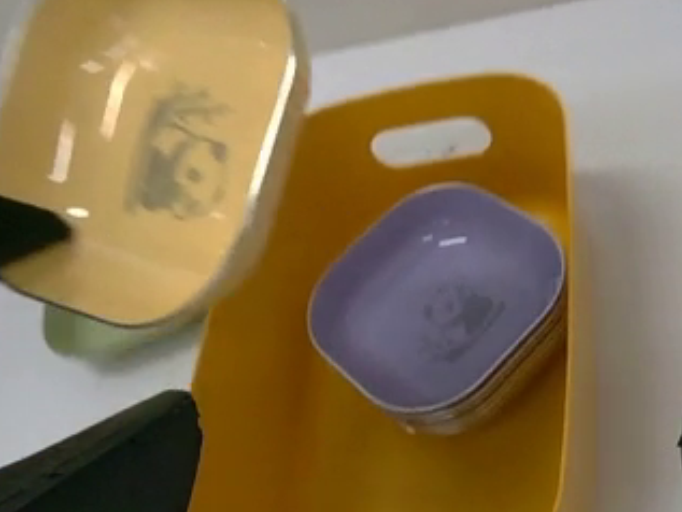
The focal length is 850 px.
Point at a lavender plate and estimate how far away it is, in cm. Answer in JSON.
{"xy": [452, 282], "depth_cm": 54.4}
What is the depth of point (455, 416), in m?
0.470
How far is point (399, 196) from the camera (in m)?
0.594
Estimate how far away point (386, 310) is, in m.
0.547
